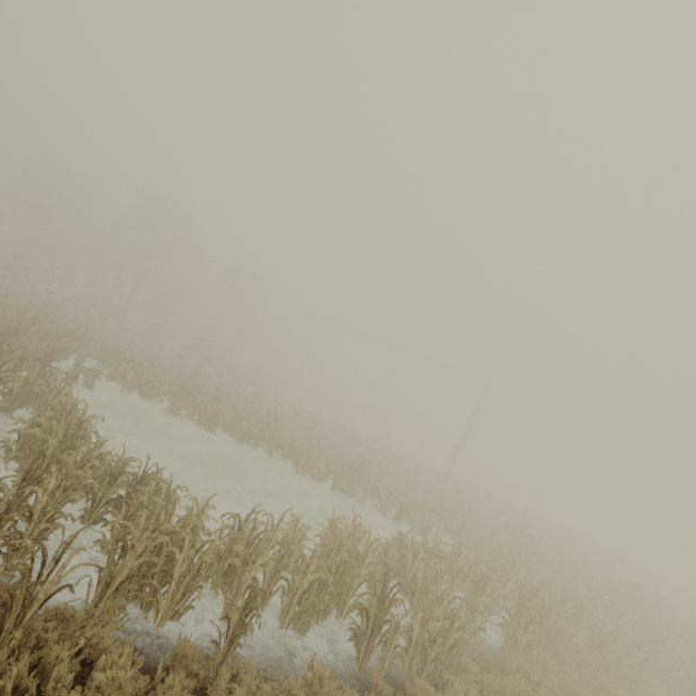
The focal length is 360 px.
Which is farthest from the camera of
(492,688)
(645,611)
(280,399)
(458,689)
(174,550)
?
(280,399)

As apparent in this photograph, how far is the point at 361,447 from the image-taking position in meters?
33.2

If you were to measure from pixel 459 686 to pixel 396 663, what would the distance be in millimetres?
1384

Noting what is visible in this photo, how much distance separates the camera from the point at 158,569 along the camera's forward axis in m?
6.02

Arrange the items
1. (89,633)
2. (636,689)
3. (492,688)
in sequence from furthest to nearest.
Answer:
(636,689), (492,688), (89,633)

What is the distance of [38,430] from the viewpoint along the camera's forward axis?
26.8 ft

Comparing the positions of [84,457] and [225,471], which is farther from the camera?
[225,471]

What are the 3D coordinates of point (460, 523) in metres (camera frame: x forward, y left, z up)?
(19.19, -6.12, -9.60)

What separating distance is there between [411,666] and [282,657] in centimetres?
276

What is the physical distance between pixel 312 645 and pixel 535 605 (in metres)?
8.11

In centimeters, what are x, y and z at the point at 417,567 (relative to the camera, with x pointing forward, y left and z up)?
(1093, -214, -681)

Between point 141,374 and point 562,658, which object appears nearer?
point 562,658

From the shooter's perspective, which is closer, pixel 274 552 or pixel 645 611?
pixel 274 552

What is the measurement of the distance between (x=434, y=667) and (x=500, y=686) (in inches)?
68.0

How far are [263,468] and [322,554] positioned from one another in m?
9.30

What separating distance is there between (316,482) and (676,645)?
16.6 meters

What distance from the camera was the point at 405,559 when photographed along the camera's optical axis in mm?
10948

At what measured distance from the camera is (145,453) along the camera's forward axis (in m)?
13.7

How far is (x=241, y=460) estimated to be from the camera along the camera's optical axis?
1791cm

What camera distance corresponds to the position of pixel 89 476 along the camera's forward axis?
7688mm
